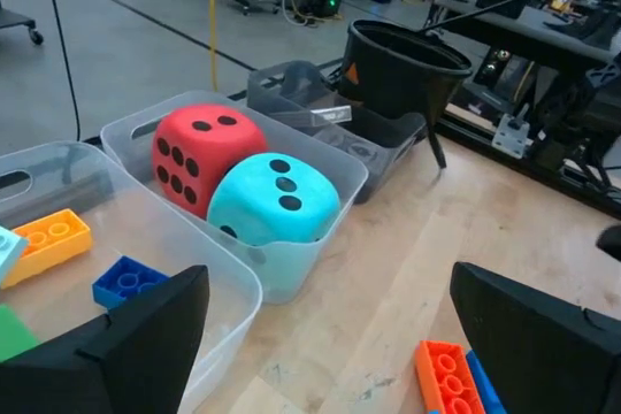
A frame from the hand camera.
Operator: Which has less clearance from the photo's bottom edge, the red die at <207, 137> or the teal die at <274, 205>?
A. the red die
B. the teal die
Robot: B. the teal die
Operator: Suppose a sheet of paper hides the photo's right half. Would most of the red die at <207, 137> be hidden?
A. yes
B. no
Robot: B. no
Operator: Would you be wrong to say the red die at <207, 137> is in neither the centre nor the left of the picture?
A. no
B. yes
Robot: B. yes
